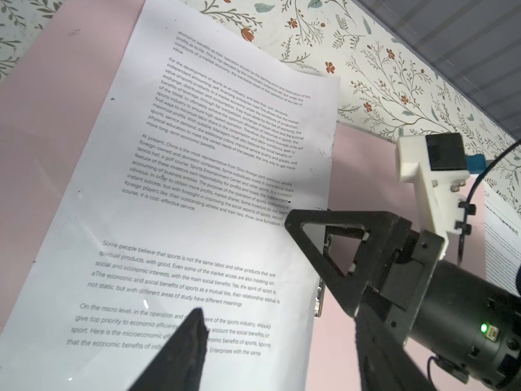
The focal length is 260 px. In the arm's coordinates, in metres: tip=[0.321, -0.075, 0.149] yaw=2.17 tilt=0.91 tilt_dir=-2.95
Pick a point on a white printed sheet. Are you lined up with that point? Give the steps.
White printed sheet: at (189, 181)
Where the gripper would land if lowered vertically: (199, 297)
Error right in the image ≈ -0.016 m
Error up in the image ≈ 0.086 m
Image right, in the arm's axes = (cos(yaw), sin(yaw)) = (cos(2.17), sin(2.17)) = (-0.564, 0.826)
Image up, in the arm's axes = (-sin(yaw), cos(yaw)) = (-0.826, -0.564)
Move = error right × image right + error up × image up = -0.016 × (-0.564, 0.826) + 0.086 × (-0.826, -0.564) = (-0.062, -0.062) m
New position = tip + move = (0.321, -0.075) + (-0.062, -0.062) = (0.259, -0.137) m
Length of the move = √((-0.062)² + (-0.062)²) = 0.088 m
Lined up (within 0.02 m)? 0.088 ≥ 0.02, so no
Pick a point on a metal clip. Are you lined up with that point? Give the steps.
Metal clip: at (320, 299)
Where the gripper would land if lowered vertically: (199, 297)
Error right in the image ≈ 0.116 m
Error up in the image ≈ -0.007 m
Image right, in the arm's axes = (cos(yaw), sin(yaw)) = (cos(2.17), sin(2.17)) = (-0.564, 0.826)
Image up, in the arm's axes = (-sin(yaw), cos(yaw)) = (-0.826, -0.564)
Move = error right × image right + error up × image up = 0.116 × (-0.564, 0.826) + (-0.007) × (-0.826, -0.564) = (-0.060, 0.100) m
New position = tip + move = (0.321, -0.075) + (-0.060, 0.100) = (0.261, 0.025) m
Length of the move = √((-0.060)² + 0.100²) = 0.117 m
Lined up (within 0.02 m)? 0.117 ≥ 0.02, so no
